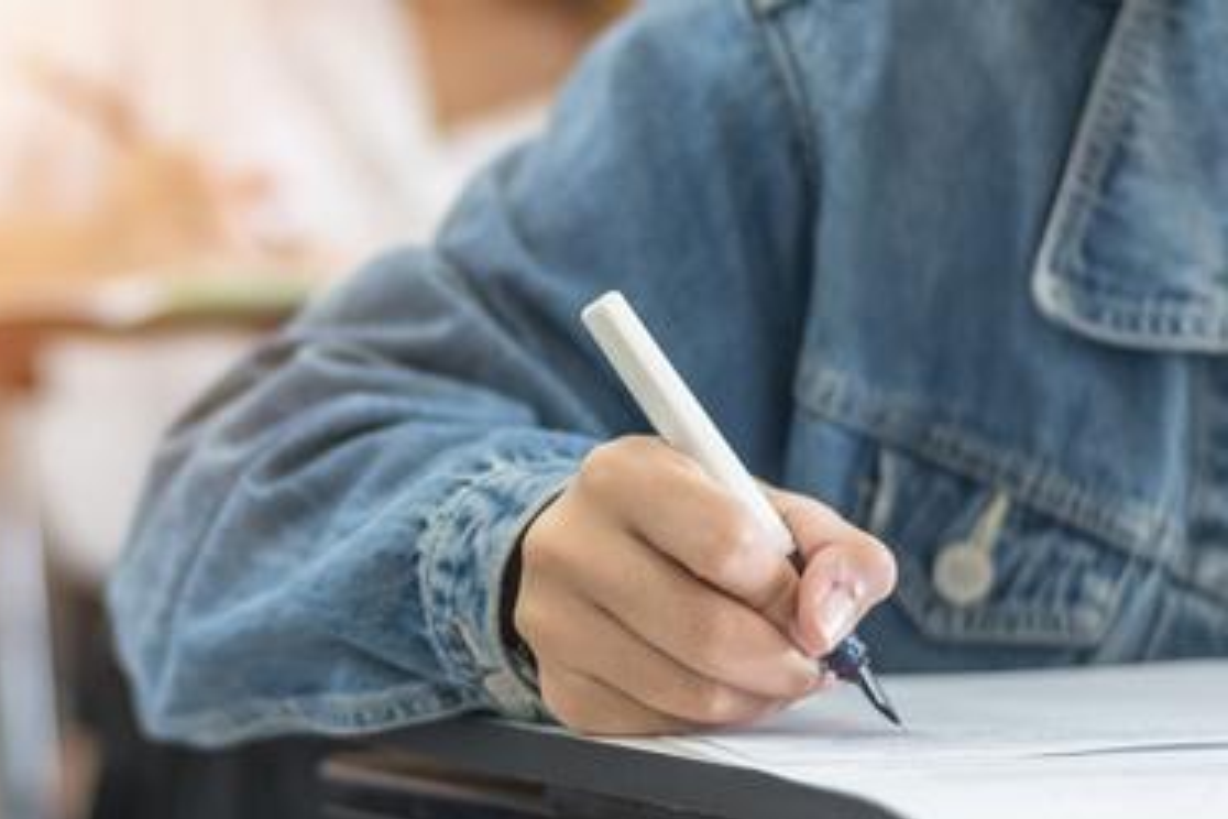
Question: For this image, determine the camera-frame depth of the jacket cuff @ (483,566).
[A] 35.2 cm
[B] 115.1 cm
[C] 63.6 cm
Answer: [B]

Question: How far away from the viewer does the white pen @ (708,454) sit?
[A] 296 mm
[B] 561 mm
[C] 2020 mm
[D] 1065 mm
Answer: [D]

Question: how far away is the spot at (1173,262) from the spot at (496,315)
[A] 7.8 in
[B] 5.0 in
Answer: [A]

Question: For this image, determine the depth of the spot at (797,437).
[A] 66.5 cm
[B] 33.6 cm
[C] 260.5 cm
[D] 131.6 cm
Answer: [D]

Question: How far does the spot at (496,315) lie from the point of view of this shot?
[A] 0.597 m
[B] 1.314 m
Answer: [B]

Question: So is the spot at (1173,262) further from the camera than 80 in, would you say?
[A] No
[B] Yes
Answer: [A]

